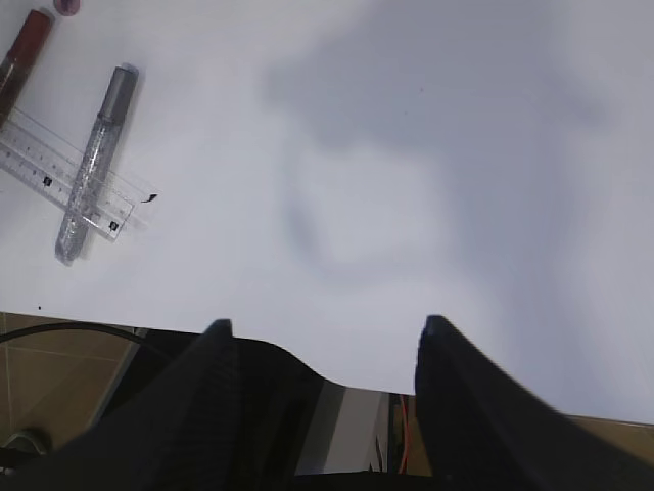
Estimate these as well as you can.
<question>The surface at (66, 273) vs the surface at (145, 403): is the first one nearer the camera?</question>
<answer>no</answer>
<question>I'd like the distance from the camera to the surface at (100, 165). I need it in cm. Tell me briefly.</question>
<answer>Estimated at 31.1 cm.</answer>
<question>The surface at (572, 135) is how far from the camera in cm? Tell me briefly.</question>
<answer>28.0 cm.</answer>
